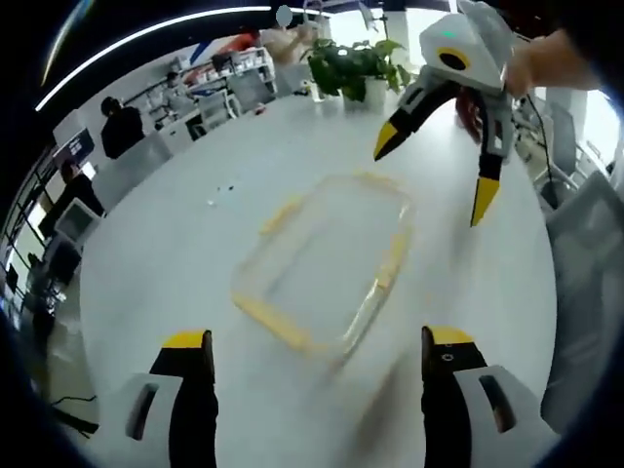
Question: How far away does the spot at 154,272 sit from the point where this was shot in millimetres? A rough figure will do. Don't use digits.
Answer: two hundred fifty-nine millimetres

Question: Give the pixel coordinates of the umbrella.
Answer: not in this picture

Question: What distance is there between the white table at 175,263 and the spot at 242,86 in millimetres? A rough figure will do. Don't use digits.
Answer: two thousand eighty-seven millimetres

